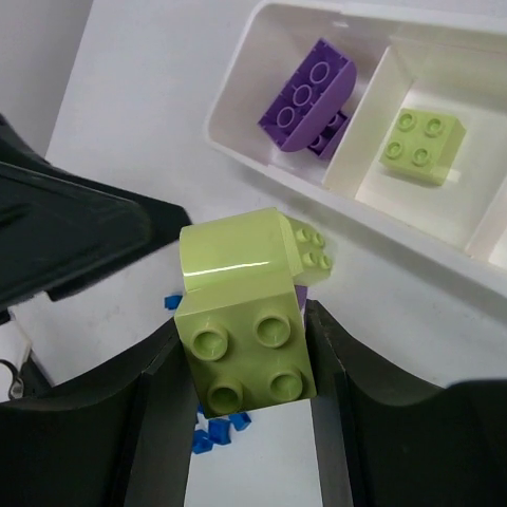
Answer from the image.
Q1. If the yellow-green brick at (424, 143) tows the purple brick at (312, 99) behind it, which way is the pair heading in the image, right or left?
A1. right

Q2. If the purple brick at (312, 99) were pushed toward the left edge of the photo, would it get horizontally farther from the yellow-green brick at (424, 143)?
A2. yes

